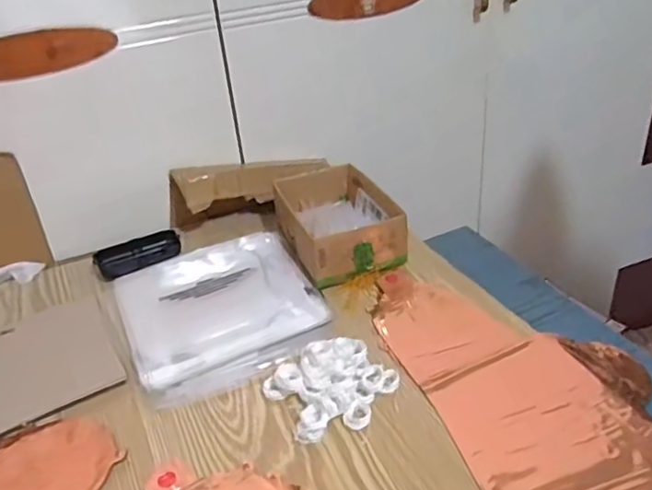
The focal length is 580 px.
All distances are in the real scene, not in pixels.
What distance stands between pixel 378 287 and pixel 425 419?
0.205 metres

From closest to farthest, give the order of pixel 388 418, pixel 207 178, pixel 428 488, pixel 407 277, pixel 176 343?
pixel 428 488
pixel 388 418
pixel 176 343
pixel 407 277
pixel 207 178

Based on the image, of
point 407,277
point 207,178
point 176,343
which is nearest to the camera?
point 176,343

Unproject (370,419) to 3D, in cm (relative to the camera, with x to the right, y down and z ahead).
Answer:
(4.2, 16.1, 54.5)

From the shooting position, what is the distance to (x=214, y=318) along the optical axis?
681 millimetres

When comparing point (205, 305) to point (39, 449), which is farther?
point (205, 305)

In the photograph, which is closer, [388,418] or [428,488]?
[428,488]

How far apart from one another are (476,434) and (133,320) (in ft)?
1.306

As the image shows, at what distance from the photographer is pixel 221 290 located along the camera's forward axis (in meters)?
0.712

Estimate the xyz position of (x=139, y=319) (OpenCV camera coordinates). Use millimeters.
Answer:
(-215, 85, 683)

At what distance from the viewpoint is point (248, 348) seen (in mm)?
657

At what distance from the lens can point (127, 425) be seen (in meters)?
0.562

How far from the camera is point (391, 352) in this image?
621 millimetres

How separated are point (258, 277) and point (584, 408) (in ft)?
1.269

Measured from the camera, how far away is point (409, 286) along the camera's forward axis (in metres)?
0.707

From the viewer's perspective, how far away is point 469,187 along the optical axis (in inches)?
45.68

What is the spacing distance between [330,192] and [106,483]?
0.489m

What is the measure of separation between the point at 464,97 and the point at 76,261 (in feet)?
2.382

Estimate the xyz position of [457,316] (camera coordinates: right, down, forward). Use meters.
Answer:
(0.148, 0.080, 0.655)

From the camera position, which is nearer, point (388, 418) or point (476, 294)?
point (388, 418)

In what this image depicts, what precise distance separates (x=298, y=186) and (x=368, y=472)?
45.4 centimetres

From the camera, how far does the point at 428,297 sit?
689mm

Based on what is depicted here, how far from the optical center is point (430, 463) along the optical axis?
50.4cm
